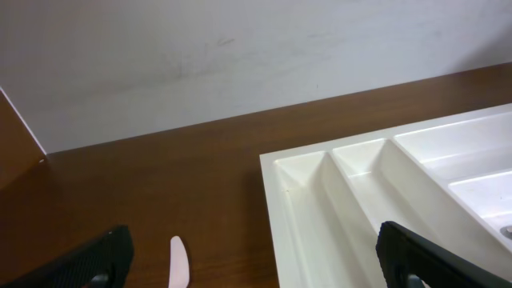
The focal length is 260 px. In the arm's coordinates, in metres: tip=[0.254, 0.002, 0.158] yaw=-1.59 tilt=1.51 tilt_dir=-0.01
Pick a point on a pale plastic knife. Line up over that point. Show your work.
Pale plastic knife: at (178, 271)
Spot straight below the gripper: below the picture
Gap right in the picture ≈ -0.119 m
Gap up in the picture ≈ 0.110 m
Picture right, in the arm's axes = (cos(yaw), sin(yaw)) = (cos(-1.59), sin(-1.59)) = (-0.019, -1.000)
Picture up, in the arm's axes = (-sin(yaw), cos(yaw)) = (1.000, -0.019)
Move = gap right · picture right + gap up · picture up = -0.119 · (-0.019, -1.000) + 0.110 · (1.000, -0.019) = (0.112, 0.117) m
Target = tip + move = (0.254, 0.002) + (0.112, 0.117) = (0.366, 0.119) m
Length of the move = √(0.112² + 0.117²) = 0.162 m
Lined up before moving (within 0.02 m)? 0.162 ≥ 0.02, so no
